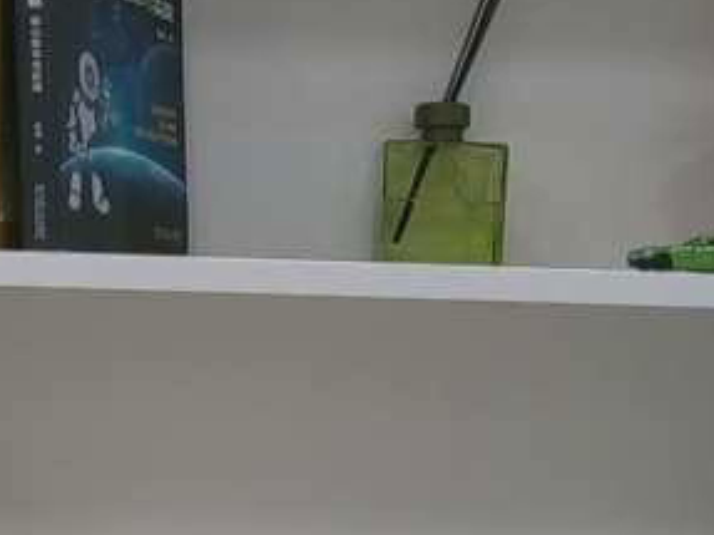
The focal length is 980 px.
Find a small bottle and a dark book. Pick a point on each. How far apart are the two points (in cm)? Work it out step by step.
Small bottle: pixel (441, 215), depth ≈ 71.2 cm
Dark book: pixel (98, 53), depth ≈ 60.2 cm
Offset in the image plane ≈ 24.7 cm
Depth offset = 71.2 - 60.2 = 11.0 cm
Total distance = sqrt(offset in the image plane^2 + depth offset^2) = sqrt(24.7^2 + 11.0^2) = 27.0 cm
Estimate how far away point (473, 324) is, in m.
0.756
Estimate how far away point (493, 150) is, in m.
0.700
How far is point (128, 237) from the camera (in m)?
0.638
